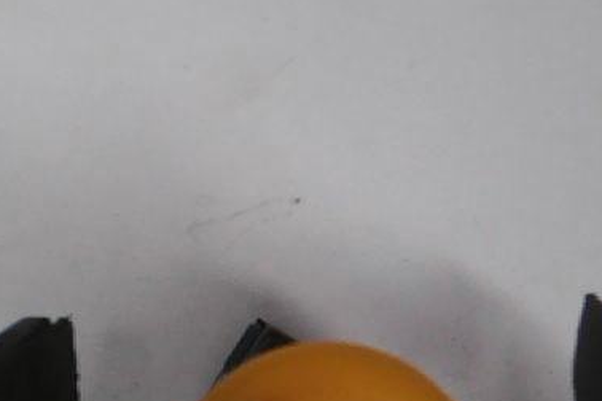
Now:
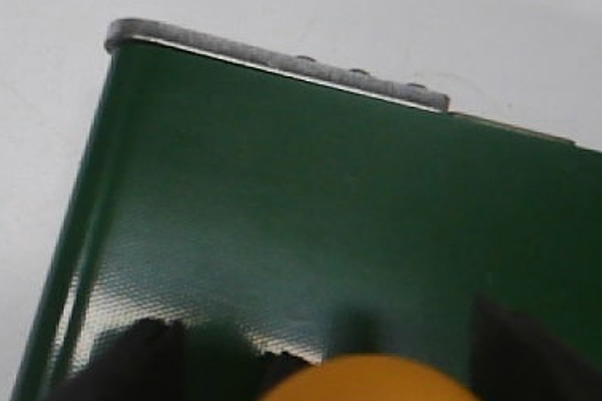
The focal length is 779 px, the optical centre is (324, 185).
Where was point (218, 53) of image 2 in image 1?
out of view
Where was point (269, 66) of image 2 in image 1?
out of view
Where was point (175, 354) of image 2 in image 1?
on the gripper
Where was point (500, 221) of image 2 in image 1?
out of view
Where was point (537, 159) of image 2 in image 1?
out of view
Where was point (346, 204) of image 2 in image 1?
out of view
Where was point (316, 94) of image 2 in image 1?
out of view
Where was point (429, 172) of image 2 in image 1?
out of view
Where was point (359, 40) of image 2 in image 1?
out of view
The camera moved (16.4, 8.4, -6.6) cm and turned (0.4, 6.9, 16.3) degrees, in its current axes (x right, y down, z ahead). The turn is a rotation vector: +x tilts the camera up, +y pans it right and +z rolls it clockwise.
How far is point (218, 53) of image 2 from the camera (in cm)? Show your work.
Same point in image 1: out of view, so can't triangulate
Depth by eye ≈ 17.8 cm
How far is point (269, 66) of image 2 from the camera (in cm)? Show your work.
Same point in image 1: out of view, so can't triangulate
Depth by eye ≈ 17.9 cm
